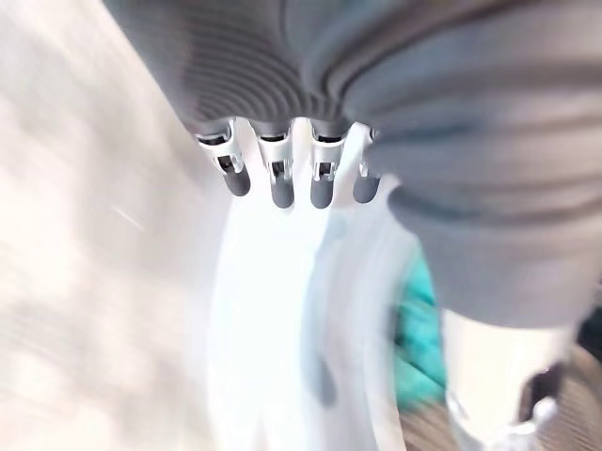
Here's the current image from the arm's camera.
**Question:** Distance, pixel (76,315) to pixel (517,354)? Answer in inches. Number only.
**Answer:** 17.0

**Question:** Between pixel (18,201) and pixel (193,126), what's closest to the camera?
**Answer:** pixel (193,126)

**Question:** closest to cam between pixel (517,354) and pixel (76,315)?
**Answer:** pixel (517,354)

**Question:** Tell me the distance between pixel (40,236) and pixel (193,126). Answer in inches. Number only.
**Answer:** 13.6

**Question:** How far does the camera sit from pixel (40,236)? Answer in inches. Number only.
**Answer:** 12.9

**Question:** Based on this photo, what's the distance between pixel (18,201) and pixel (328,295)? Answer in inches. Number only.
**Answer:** 14.2

